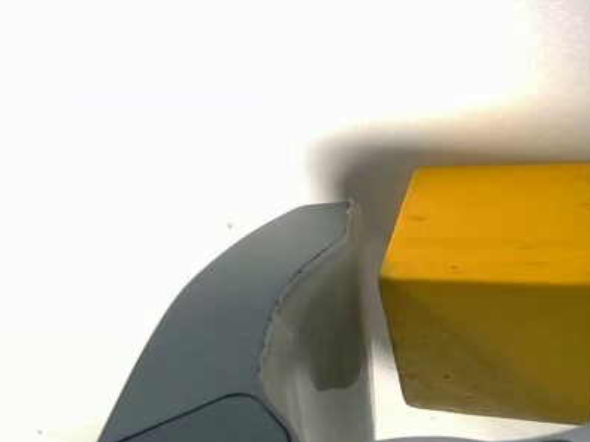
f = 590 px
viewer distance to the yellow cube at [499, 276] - 9.7 centimeters
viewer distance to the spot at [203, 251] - 18.1 centimeters
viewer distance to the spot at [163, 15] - 13.8 centimeters
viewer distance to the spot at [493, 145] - 12.7 centimeters
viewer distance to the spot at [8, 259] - 21.9 centimeters
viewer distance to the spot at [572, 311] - 9.4 centimeters
